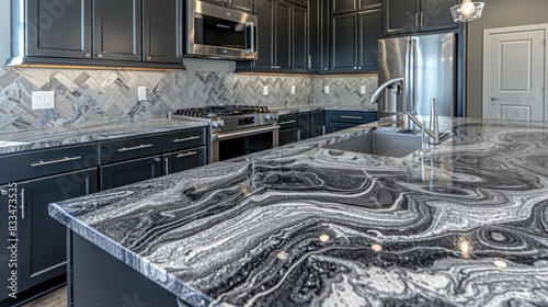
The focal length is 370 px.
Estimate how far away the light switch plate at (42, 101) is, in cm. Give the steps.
Endpoints: (31, 100), (54, 100)
Real span ≈ 16.4 cm
Span in the image = 54 − 31 = 23 px
Depth = focal length × real span / span in the image = 370 × 16.4 / 23 = 263.8 cm
